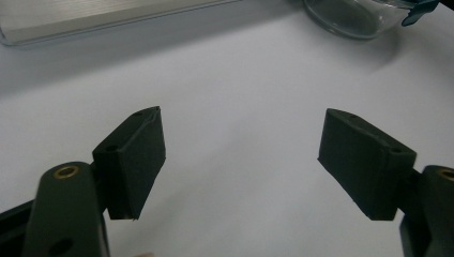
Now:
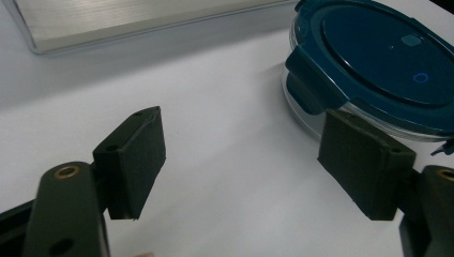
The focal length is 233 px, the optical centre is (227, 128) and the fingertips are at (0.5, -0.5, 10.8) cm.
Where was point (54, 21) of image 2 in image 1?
[25, 10]
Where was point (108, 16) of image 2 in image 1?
[87, 5]
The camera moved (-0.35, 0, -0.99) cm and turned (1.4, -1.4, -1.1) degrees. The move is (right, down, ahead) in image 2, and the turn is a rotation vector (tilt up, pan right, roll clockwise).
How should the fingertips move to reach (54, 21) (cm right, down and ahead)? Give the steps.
In image 1: (25, 10)
Lens distortion: small, but the shift is too small to rely on once the turn is undone
Depth: about 19.7 cm
Right of the camera: about -14.8 cm
Down from the camera: about -9.1 cm
From the fingertips = (right, down, depth) - fingertips = (-14.8, -9.1, 19.7) - (0.5, -0.5, 10.8) = (-15.3, -8.6, 8.9) cm
Is that point where the fingertips would close? no
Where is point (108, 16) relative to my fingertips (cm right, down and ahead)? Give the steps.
In image 1: (87, 5)
Lens distortion: small
Corrected for the turn = (87, 5) rotated by (-1.4, 1.4, 1.1) degrees = (99, 11)
Shift in x = 99 - 108 = -9 px, too small to triangulate
Depth: about 21.5 cm
Right of the camera: about -11.0 cm
Down from the camera: about -10.5 cm
From the fingertips = (right, down, depth) - fingertips = (-11.0, -10.5, 21.5) - (0.5, -0.5, 10.8) = (-11.5, -10.0, 10.7) cm
Is that point where the fingertips would close? no
